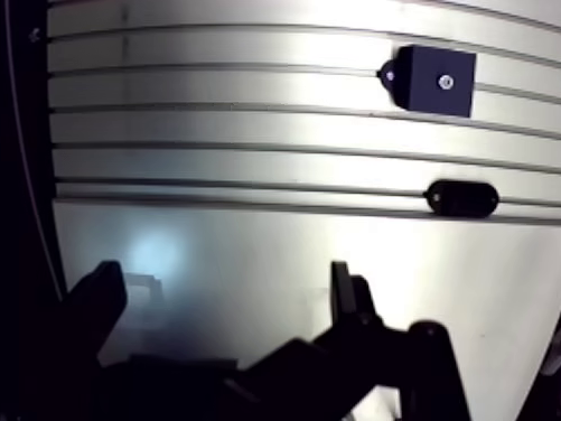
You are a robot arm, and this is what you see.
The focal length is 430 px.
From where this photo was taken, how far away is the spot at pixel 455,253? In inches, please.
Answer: Close to 21.9 in.
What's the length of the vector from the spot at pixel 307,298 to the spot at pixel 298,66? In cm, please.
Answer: Around 30.8 cm, point to point.
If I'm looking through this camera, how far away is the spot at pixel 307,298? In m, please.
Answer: I'd say 0.586 m.
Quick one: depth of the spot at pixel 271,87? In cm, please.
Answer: That's 50.8 cm.
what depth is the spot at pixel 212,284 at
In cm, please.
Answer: It's 58.7 cm away.
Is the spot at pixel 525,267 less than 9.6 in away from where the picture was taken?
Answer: No
